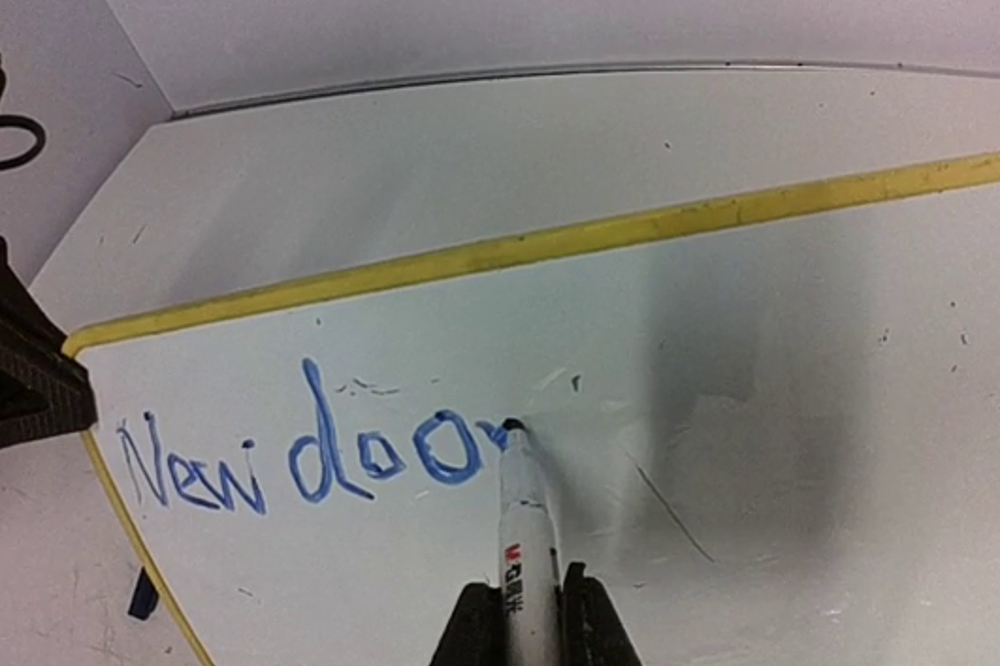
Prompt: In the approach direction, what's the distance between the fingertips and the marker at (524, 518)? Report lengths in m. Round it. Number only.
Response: 0.02

